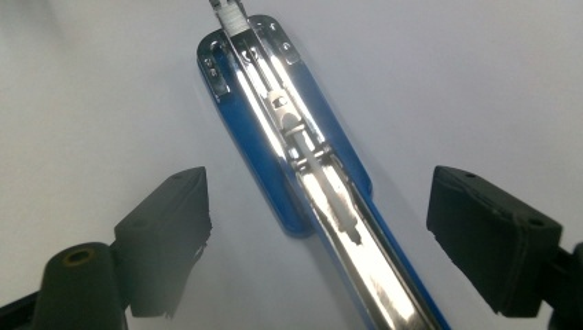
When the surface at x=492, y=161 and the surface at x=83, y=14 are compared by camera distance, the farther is the surface at x=83, y=14.
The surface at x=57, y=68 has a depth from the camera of 7.9 inches.
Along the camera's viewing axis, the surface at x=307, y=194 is 4.8 inches out.
